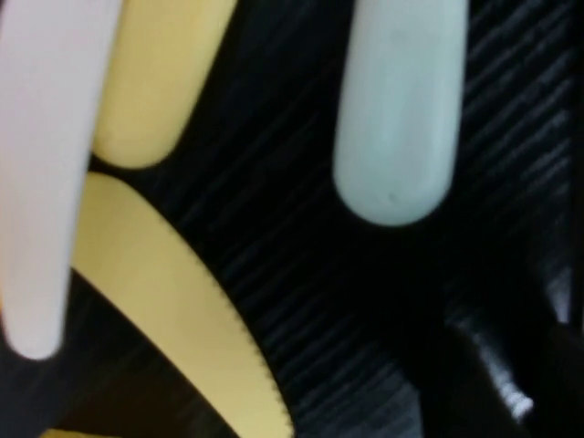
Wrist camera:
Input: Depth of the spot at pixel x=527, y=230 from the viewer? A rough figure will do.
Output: 4 inches
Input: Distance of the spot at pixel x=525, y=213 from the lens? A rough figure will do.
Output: 4 inches
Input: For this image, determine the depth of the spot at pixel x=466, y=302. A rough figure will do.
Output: 4 inches
